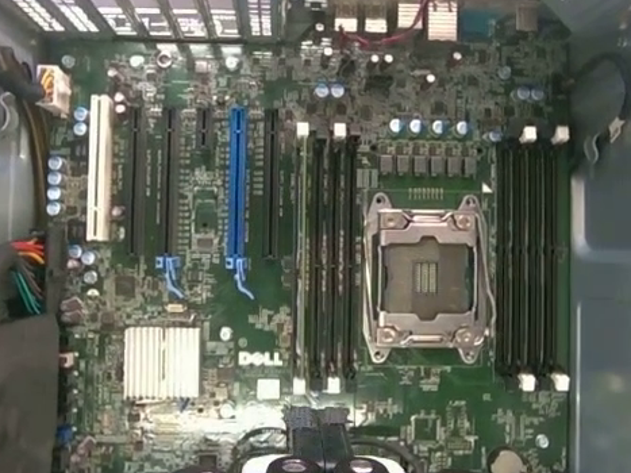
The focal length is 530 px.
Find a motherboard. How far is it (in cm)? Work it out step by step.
Location: (315, 226)
Opposite edges: (69, 260), (566, 260)
Apparent span = 566 − 69 = 497 px
True span ≈ 30.4 cm
Depth = focal length × true span / apparent span = 530 × 30.4 / 497 = 32.4 cm
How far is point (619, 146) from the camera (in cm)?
29.0
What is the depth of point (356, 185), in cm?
32.6
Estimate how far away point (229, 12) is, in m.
0.287
